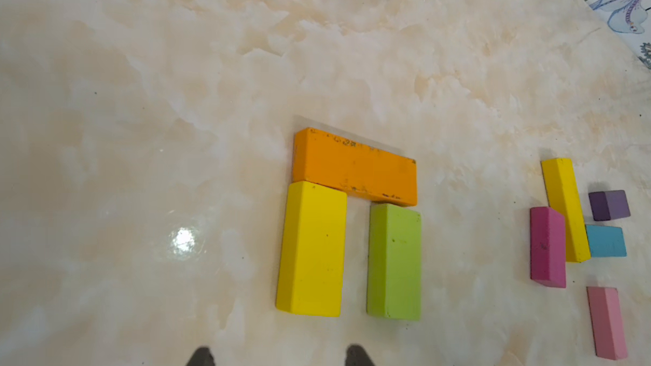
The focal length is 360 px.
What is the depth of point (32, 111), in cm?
14.1
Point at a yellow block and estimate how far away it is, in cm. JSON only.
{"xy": [312, 248], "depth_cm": 18.0}
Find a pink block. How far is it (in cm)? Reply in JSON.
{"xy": [606, 323], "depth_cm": 34.0}
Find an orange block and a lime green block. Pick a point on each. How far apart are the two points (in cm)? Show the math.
Orange block: pixel (355, 165), depth ≈ 20.6 cm
Lime green block: pixel (394, 262), depth ≈ 20.7 cm
Gap in the image plane ≈ 5.7 cm
Depth gap = 20.7 − 20.6 = 0.1 cm
Total distance = √(gap in the image plane² + depth gap²) = √(5.7² + 0.1²) = 5.7 cm
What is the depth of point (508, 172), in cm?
31.8
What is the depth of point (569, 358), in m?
0.319
